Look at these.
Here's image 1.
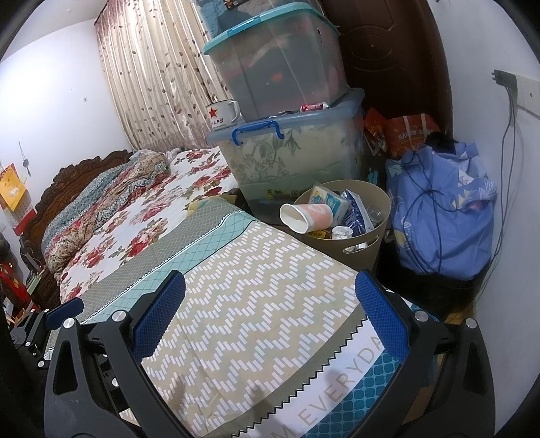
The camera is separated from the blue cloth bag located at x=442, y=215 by 18.4 inches.
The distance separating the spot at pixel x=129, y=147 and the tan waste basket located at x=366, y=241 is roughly 107.6 inches.
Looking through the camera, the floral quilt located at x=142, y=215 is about 38.1 inches away.
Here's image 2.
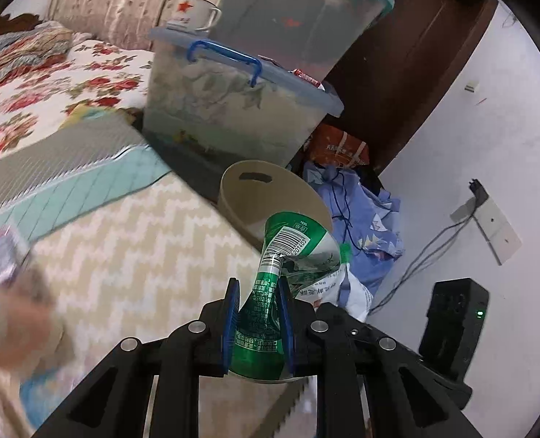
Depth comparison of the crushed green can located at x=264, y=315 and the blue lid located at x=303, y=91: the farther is the blue lid.
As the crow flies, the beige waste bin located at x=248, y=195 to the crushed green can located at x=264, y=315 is 14.9 inches.
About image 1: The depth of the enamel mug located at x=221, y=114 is 22.8 inches.
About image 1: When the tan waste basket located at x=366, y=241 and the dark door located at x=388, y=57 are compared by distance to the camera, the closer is the tan waste basket.
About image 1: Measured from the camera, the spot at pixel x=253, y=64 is 18.7 inches away.
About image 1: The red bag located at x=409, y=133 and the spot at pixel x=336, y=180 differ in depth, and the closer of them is the spot at pixel x=336, y=180.
